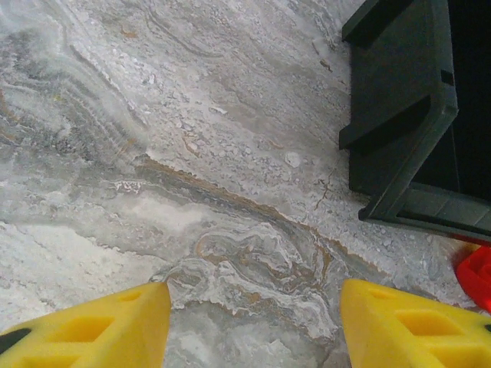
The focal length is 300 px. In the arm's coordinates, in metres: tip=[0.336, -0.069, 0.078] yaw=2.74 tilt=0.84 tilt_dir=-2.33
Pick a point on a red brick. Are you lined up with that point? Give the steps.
Red brick: at (477, 276)
Where the gripper would land if lowered vertically: (207, 292)
Offset right in the picture: about 0.177 m
Offset up in the picture: about 0.009 m
Picture right, in the arm's axes = (cos(yaw), sin(yaw)) = (cos(2.74), sin(2.74)) = (-0.920, 0.391)
Picture up, in the arm's axes = (-sin(yaw), cos(yaw)) = (-0.391, -0.920)
Move = offset right * picture right + offset up * picture up = 0.177 * (-0.920, 0.391) + 0.009 * (-0.391, -0.920) = (-0.166, 0.061) m
New position = tip + move = (0.336, -0.069) + (-0.166, 0.061) = (0.170, -0.008) m
Distance to move = sqrt((-0.166)^2 + 0.061^2) = 0.177 m
Lined up (within 0.02 m)? 0.177 >= 0.02, so no
